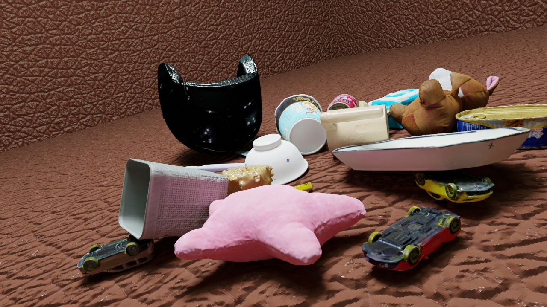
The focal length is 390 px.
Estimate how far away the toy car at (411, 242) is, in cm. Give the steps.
Endpoints: (371, 264), (451, 212)
Real size: about 9.0 cm
Size in the image = sqrt((451 - 371)^2 + (264 - 212)^2) = 95 px
Depth = focal length * real size / size in the image = 390 * 9.0 / 95 = 36.9 cm
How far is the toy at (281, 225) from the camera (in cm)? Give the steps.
Endpoints: (174, 251), (365, 210)
Real size: about 22.0 cm
Size in the image = sqrt((365 - 174)^2 + (251 - 210)^2) = 195 px
Depth = focal length * real size / size in the image = 390 * 22.0 / 195 = 44.0 cm
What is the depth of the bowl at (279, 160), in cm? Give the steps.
Endpoints: (253, 140), (302, 175)
Real size: about 10.5 cm
Size in the image = sqrt((302 - 253)^2 + (175 - 140)^2) = 60 px
Depth = focal length * real size / size in the image = 390 * 10.5 / 60 = 68.2 cm
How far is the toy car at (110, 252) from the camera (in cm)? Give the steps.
Endpoints: (76, 266), (153, 246)
Real size: about 9.8 cm
Size in the image = sqrt((153 - 76)^2 + (266 - 246)^2) = 80 px
Depth = focal length * real size / size in the image = 390 * 9.8 / 80 = 47.8 cm
